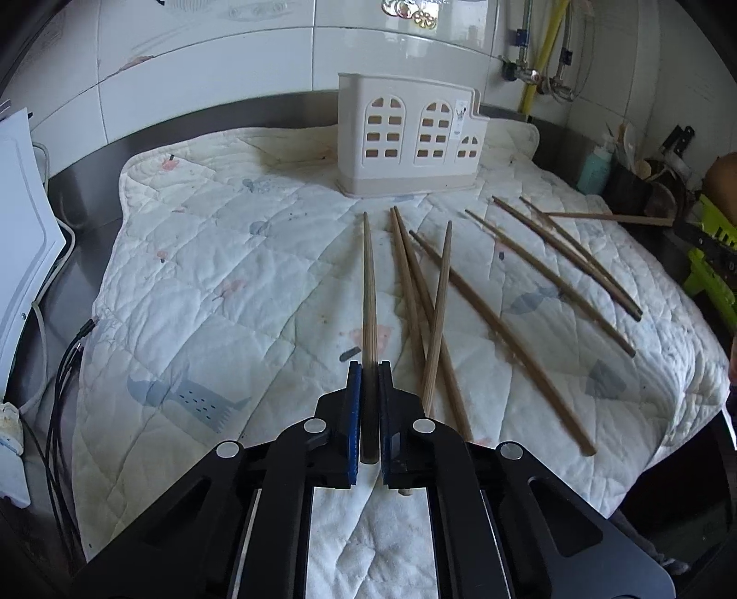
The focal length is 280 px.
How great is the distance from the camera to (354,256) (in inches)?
9.19

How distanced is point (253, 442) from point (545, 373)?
188 mm

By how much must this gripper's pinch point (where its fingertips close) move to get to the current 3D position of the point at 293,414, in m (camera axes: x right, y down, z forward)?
(-0.042, 0.027, 0.009)

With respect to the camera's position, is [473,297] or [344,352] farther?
[473,297]

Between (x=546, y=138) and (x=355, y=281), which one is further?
(x=546, y=138)

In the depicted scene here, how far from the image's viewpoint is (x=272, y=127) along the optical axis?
0.329 metres

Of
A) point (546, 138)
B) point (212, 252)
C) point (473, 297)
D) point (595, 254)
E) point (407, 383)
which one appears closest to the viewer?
point (407, 383)

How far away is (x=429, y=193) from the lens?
333 millimetres

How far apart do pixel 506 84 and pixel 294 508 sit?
2.200 ft

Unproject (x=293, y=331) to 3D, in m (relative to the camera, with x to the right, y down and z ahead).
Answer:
(-0.050, 0.022, 0.177)

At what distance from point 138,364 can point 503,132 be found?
64.7cm

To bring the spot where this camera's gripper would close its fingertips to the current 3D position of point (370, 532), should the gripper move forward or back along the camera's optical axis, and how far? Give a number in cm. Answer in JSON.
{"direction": "back", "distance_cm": 3.1}

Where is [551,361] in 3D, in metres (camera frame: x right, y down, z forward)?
(0.130, 0.046, 0.172)

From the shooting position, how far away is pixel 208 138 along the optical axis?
0.959ft

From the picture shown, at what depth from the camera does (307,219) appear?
0.890 ft

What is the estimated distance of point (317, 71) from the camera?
12.27 inches

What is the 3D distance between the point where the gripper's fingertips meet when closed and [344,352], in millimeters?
42

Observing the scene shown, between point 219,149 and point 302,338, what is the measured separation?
0.310 meters

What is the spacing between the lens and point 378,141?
0.270 meters

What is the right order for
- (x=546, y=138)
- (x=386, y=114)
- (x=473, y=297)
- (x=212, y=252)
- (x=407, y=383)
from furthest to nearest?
(x=546, y=138)
(x=386, y=114)
(x=212, y=252)
(x=473, y=297)
(x=407, y=383)

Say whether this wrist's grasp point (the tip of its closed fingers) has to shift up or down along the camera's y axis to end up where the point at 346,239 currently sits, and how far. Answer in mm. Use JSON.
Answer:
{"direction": "up", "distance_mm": 87}

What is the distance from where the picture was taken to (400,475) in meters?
0.063

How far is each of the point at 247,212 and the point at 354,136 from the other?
14.0 centimetres

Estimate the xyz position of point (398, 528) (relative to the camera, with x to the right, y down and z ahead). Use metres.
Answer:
(0.013, 0.109, 0.101)

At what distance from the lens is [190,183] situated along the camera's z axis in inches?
12.29

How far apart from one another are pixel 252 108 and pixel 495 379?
0.417 metres

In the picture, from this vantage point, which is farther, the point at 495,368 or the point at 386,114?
the point at 386,114
